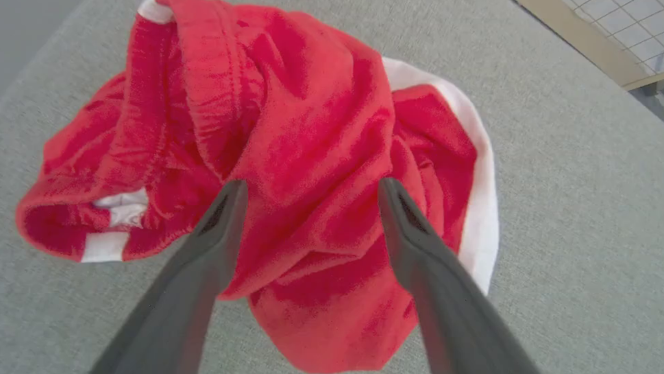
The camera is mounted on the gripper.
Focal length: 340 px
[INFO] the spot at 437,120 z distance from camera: 16 cm.
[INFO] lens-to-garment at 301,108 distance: 12 cm.
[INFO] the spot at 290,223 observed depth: 12 cm.
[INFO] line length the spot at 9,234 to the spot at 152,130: 12 cm.
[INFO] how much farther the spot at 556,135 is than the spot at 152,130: 12 cm.
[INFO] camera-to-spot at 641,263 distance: 25 cm.
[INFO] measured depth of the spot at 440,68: 23 cm.
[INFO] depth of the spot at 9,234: 16 cm.
